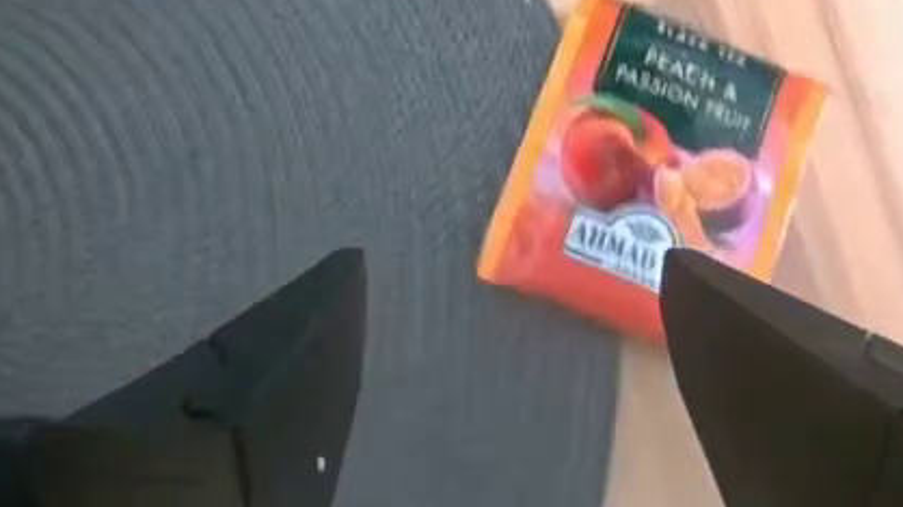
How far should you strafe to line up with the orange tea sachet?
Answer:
Right 3.7 centimetres.
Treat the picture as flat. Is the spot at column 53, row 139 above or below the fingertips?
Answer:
Above.
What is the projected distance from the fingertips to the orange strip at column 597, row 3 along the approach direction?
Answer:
7.9 centimetres.
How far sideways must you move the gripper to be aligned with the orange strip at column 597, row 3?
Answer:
Right 2.5 centimetres.
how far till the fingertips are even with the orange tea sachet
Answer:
5.6 centimetres.
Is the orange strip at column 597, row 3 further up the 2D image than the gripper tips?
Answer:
Yes.
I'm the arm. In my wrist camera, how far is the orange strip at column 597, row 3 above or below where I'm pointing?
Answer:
Up 3.1 centimetres.
